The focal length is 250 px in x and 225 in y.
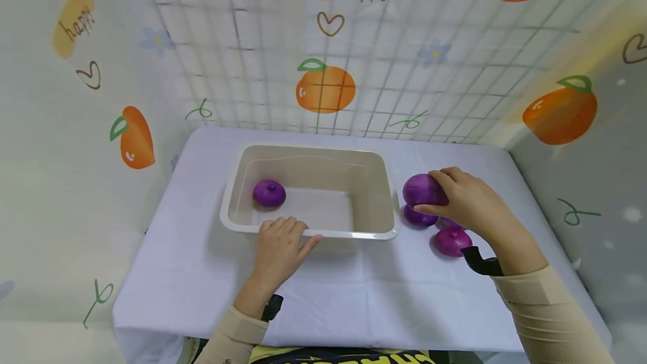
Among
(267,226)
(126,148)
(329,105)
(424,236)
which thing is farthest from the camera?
(329,105)

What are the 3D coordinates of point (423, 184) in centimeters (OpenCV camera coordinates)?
(16.0, 0.4, 41.9)

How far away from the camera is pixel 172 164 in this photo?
789 millimetres

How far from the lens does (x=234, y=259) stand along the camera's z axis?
0.549m

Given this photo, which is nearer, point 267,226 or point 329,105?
point 267,226

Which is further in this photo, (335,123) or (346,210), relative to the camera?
(335,123)

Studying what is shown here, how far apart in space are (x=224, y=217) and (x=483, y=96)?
71.2 cm

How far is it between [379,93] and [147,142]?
605mm

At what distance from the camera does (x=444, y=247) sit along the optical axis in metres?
0.591

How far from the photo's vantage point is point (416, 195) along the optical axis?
16.52 inches

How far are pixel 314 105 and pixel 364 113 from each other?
0.474ft

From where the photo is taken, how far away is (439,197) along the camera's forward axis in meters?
0.414

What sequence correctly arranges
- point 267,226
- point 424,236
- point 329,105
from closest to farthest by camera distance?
point 267,226, point 424,236, point 329,105

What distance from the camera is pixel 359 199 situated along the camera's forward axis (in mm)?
648

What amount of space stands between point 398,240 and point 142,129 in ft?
2.215

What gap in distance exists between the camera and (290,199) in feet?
2.091

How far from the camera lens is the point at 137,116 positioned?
55.4 centimetres

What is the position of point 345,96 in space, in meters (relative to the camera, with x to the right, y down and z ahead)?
(0.058, -0.256, 0.691)

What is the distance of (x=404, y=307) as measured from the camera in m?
0.537

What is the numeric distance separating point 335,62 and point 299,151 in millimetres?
245

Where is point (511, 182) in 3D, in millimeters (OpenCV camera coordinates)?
(533, 0, 762)

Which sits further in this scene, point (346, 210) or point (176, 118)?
point (176, 118)

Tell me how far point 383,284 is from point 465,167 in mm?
461
